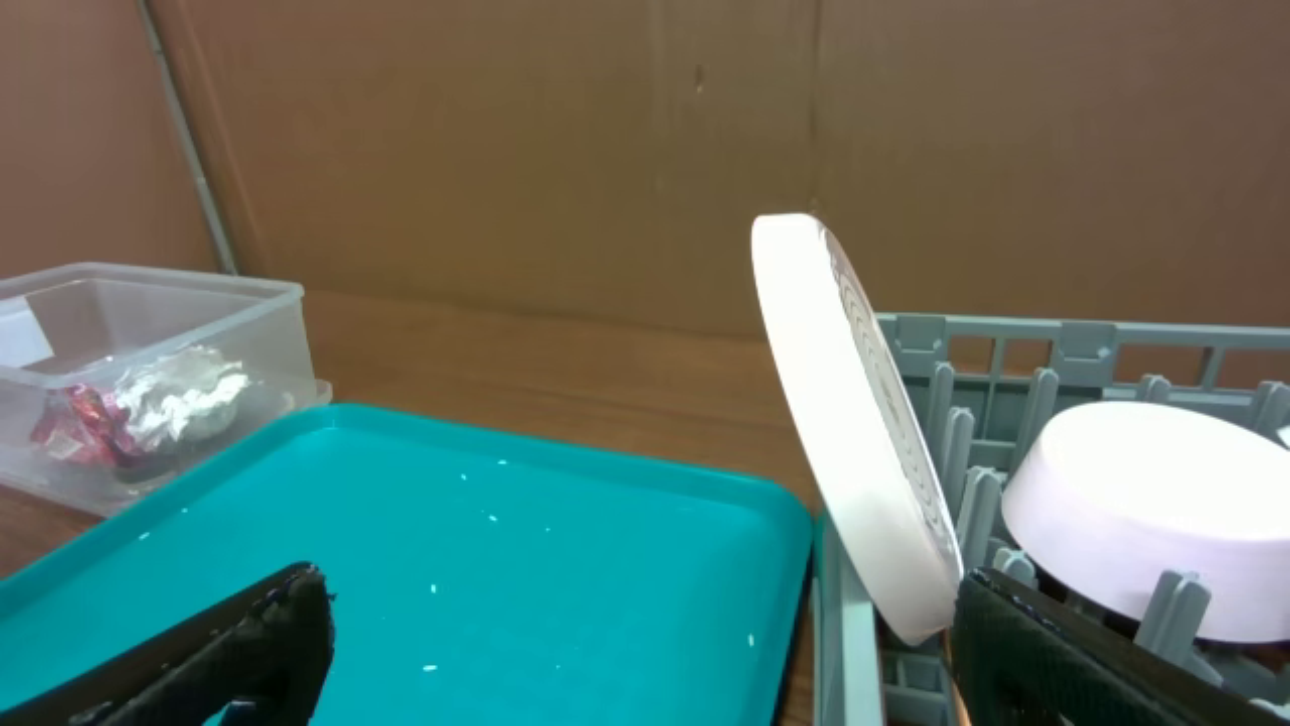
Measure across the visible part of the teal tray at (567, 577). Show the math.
Real size ≈ 43.1 cm
Opposite edges: (39, 561), (805, 569)
Apparent size = √((805 − 39)² + (569 − 561)²) = 766 px
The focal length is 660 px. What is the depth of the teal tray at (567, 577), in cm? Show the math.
Distance = focal length × real size ÷ apparent size = 660 × 43.1 ÷ 766 = 37.1 cm
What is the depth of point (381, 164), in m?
0.767
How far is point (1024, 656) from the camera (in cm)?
7.8
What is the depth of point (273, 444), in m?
0.496
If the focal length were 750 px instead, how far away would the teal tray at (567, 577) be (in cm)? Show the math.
Distance = focal length × real size ÷ apparent size = 750 × 43.1 ÷ 766 = 42.2 cm
